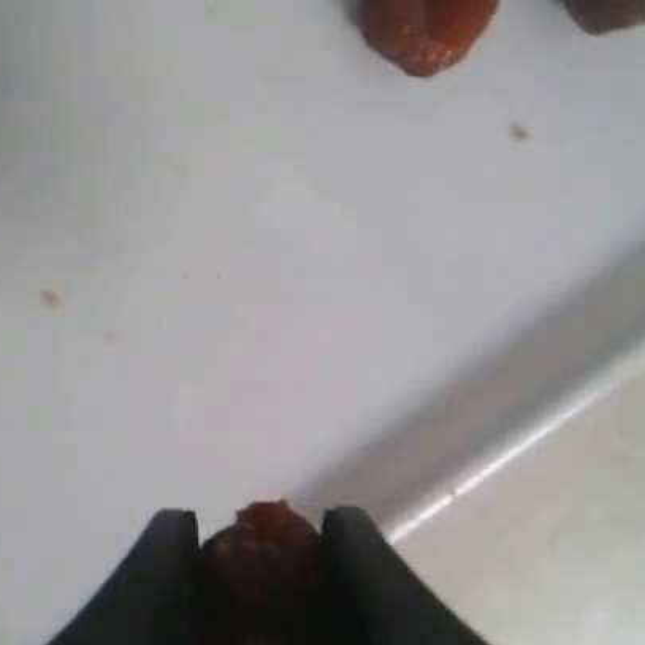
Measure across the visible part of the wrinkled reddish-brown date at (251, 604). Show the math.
Real span ≈ 1.6 cm
Edges: (197, 604), (320, 604)
Span in pixels = 320 − 197 = 123 px
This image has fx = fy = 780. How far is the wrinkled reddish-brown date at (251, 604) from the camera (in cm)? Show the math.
Depth = focal length × real span / span in pixels = 780 × 1.6 / 123 = 10.1 cm
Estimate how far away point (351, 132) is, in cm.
15.9
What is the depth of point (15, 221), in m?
0.160
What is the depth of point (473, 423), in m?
0.180
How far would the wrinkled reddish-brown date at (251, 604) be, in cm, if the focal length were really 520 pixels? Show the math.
Depth = focal length × real span / span in pixels = 520 × 1.6 / 123 = 6.8 cm
